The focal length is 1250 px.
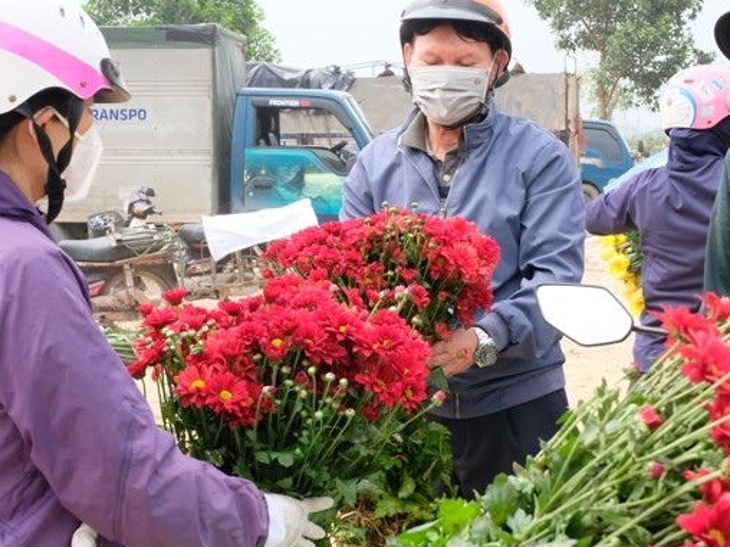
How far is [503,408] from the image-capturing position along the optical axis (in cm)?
340

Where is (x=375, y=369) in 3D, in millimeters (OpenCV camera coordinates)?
(20, 180, 2345)

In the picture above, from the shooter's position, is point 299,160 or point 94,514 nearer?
point 94,514

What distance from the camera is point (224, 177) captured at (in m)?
16.1

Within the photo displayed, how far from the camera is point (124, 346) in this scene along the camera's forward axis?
106 inches

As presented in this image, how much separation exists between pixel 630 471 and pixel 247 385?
32.8 inches

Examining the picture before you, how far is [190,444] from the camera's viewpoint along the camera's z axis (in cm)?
236

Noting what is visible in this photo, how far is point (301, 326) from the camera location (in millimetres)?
2264

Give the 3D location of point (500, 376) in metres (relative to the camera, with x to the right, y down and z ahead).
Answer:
(0.37, 0.28, 3.39)

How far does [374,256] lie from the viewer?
2933 millimetres

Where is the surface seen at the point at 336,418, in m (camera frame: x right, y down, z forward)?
(-0.05, 0.27, 2.32)

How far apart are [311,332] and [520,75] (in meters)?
23.1

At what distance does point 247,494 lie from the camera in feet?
6.93

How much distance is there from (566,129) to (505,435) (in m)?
20.8

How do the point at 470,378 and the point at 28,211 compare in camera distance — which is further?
the point at 470,378

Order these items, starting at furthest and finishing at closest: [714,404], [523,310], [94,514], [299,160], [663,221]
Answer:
[299,160], [663,221], [523,310], [94,514], [714,404]

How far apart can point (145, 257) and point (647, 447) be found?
38.1 ft

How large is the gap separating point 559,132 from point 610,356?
12355 mm

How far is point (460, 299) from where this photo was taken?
295cm

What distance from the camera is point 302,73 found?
70.5ft

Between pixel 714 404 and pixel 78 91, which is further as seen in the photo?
pixel 78 91

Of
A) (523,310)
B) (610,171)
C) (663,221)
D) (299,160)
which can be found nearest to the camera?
(523,310)

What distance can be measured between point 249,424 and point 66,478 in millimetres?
385
